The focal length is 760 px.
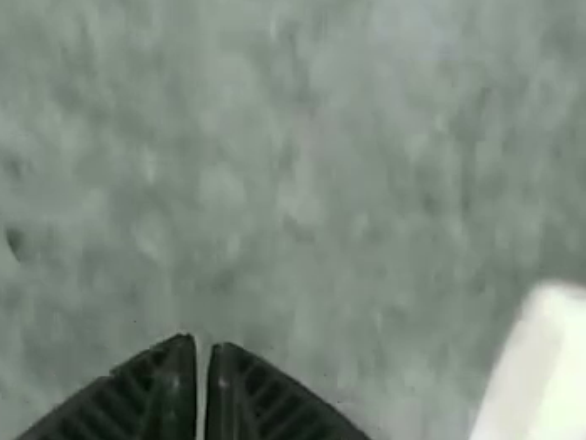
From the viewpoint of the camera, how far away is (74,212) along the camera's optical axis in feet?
0.453

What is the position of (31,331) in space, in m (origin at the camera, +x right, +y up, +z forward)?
(-0.050, -0.022, 0.144)

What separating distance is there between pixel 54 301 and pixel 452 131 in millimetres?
80

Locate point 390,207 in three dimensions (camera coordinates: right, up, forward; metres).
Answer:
(0.017, 0.002, 0.138)

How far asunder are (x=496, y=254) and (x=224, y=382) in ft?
0.182

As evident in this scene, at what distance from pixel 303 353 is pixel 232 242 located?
25 mm

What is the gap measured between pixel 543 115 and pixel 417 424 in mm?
62

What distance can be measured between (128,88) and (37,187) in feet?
0.082

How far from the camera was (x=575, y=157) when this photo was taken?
0.137 meters

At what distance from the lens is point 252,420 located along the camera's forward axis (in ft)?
0.357

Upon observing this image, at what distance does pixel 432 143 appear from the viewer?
136 mm

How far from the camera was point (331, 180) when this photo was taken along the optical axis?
13.7 centimetres

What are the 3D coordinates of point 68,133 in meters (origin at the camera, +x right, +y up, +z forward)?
(-0.041, 0.016, 0.135)

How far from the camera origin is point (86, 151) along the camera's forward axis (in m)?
0.136

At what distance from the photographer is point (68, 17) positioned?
13.1cm

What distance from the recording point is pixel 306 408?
111 mm

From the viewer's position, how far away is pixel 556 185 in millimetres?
138

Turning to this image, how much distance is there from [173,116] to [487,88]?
0.179 feet
